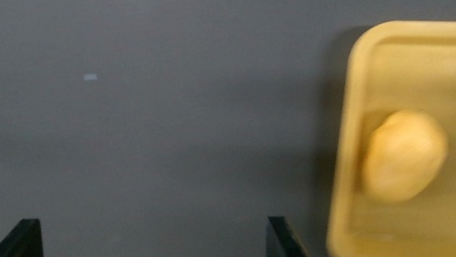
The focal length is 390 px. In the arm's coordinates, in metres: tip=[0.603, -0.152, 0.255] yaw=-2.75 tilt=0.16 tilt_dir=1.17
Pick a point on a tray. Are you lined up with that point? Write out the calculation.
Tray: pixel (342, 184)
Going straight down, the gripper lands at: (197, 107)
Gap right in the picture: about 0.150 m
Gap up in the picture: about -0.074 m
Picture right, in the arm's axes = (cos(yaw), sin(yaw)) = (cos(-2.75), sin(-2.75)) = (-0.924, -0.382)
Picture up, in the arm's axes = (-sin(yaw), cos(yaw)) = (0.382, -0.924)
Move = gap right * picture right + gap up * picture up = 0.150 * (-0.924, -0.382) + (-0.074) * (0.382, -0.924) = (-0.167, 0.011) m
Goal = tip + move = (0.603, -0.152) + (-0.167, 0.011) = (0.436, -0.141) m
Length of the move = sqrt((-0.167)^2 + 0.011^2) = 0.167 m
Lined up (within 0.02 m)? 0.167 >= 0.02, so no
